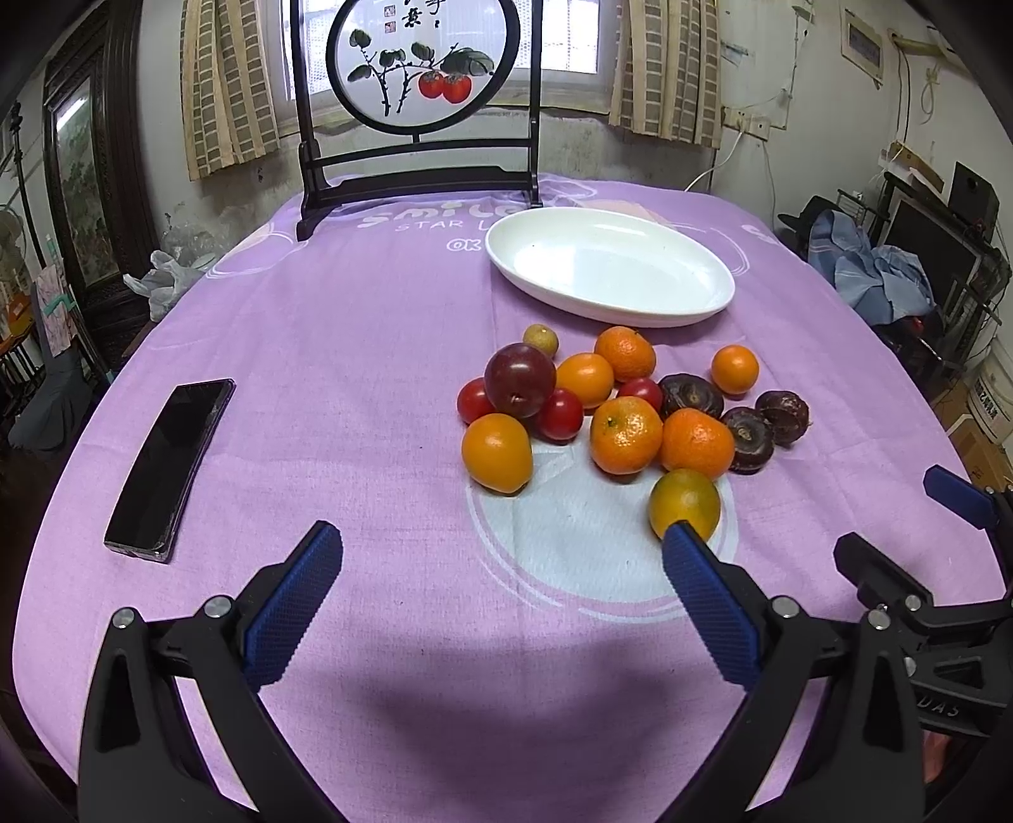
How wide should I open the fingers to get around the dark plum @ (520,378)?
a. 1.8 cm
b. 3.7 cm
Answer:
b.
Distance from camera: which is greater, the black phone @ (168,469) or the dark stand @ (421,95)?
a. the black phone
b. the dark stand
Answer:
b.
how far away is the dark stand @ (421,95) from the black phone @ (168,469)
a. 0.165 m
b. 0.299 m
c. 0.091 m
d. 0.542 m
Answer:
d.
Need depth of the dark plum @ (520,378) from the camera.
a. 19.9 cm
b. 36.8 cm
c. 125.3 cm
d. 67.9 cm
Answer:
a.
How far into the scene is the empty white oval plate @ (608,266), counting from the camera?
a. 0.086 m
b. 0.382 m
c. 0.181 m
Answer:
b.
